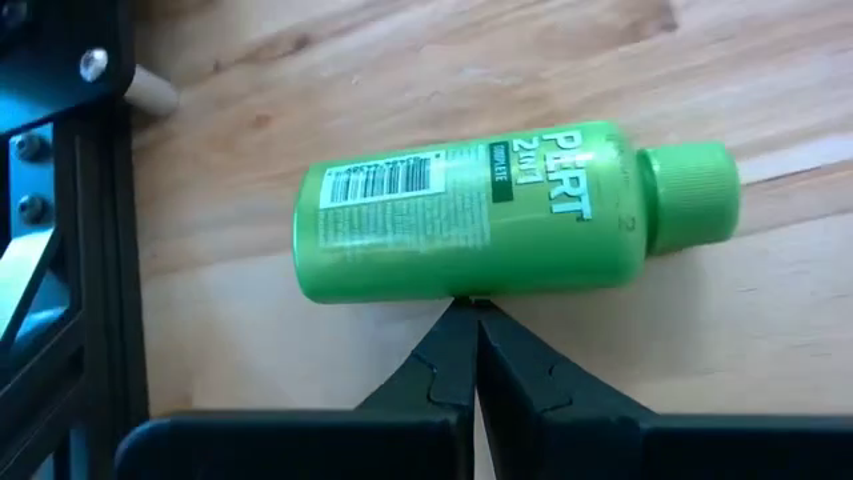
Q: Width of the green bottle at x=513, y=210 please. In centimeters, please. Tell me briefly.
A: A gripper closing on the green bottle at x=513, y=210 needs an opening of about 3.4 centimeters.
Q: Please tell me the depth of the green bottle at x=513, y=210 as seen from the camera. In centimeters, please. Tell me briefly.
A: Relative to the camera, the green bottle at x=513, y=210 sits at a depth of 8.6 centimeters.
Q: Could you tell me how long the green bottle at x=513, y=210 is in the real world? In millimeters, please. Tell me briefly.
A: A ruler laid along the green bottle at x=513, y=210 would read about 94 millimeters.
